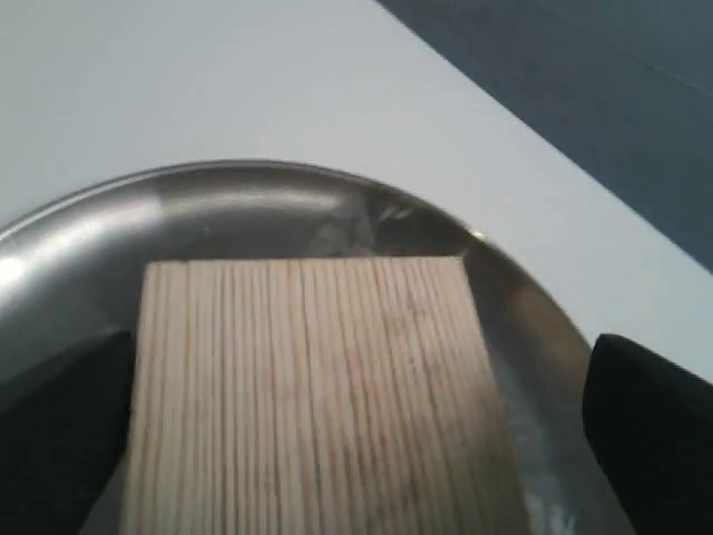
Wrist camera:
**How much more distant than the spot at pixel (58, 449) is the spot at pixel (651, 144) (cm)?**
60.5

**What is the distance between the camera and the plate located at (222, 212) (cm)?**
22.9

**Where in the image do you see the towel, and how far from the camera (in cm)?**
not in frame

